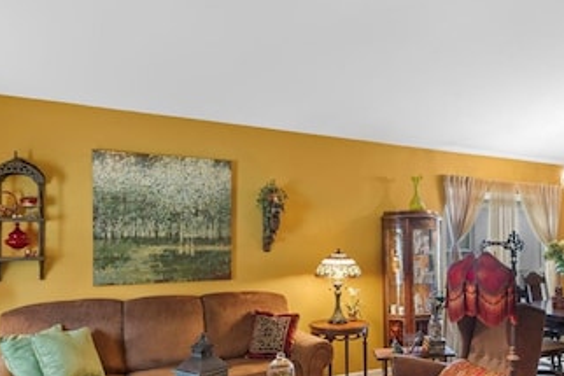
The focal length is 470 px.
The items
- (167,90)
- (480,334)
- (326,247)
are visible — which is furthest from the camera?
(326,247)

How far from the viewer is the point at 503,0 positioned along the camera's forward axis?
309 cm

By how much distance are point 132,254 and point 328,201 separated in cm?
191

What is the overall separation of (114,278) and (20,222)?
78cm

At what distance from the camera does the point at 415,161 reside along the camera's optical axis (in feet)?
17.7

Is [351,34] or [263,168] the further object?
[263,168]

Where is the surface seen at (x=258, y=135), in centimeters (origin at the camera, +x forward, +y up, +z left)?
(477, 48, 18)

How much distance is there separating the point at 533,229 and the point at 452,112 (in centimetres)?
253

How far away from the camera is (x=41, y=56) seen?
3686mm

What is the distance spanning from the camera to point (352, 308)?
4.65 meters

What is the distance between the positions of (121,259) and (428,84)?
9.92ft

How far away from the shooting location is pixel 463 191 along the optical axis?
546 cm

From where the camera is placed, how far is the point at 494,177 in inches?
229

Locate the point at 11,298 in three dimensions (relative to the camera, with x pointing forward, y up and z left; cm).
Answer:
(399, -87, 200)

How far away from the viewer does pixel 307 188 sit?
192 inches

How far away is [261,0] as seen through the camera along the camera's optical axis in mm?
3099

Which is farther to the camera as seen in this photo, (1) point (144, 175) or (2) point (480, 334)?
(1) point (144, 175)

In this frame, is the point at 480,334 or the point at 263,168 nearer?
the point at 480,334

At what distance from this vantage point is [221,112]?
4516 mm

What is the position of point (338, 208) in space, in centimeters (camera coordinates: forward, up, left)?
(500, -23, -63)

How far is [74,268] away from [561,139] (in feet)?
17.7

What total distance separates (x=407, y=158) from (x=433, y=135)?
0.40m

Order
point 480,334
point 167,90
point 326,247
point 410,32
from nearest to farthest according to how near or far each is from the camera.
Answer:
point 480,334 → point 410,32 → point 167,90 → point 326,247
